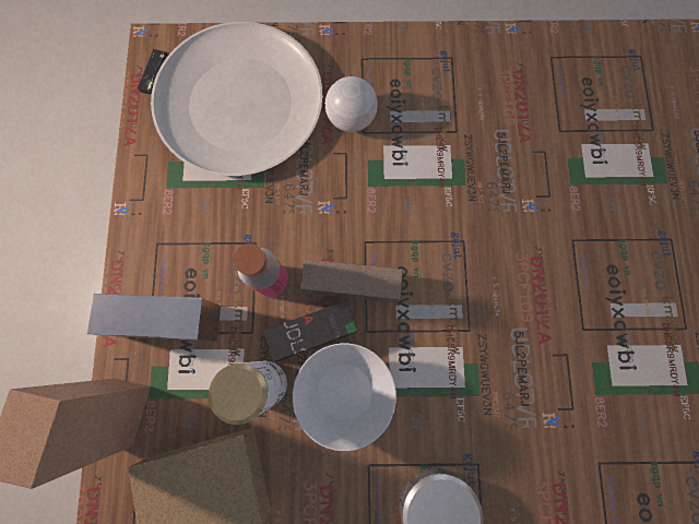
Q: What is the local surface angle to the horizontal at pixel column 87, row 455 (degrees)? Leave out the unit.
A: 90
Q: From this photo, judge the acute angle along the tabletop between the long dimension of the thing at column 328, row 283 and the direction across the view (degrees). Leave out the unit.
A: 6
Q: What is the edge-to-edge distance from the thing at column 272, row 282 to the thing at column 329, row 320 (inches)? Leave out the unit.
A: 1.5
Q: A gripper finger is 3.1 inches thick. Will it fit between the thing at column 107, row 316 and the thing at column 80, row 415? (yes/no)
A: No.
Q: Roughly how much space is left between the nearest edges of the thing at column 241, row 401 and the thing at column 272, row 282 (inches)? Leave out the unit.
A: 3.0
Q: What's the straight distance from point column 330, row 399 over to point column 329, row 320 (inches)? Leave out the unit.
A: 3.7
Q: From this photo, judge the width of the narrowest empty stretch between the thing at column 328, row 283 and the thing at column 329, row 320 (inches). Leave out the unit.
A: 0.3
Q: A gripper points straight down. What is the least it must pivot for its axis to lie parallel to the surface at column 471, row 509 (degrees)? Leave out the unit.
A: 89
